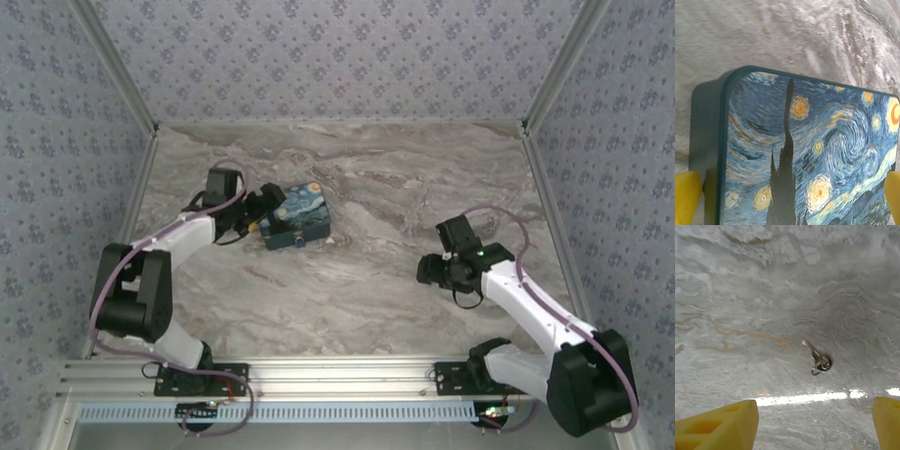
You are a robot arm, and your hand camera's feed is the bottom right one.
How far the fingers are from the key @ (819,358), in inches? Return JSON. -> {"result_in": 2.1}
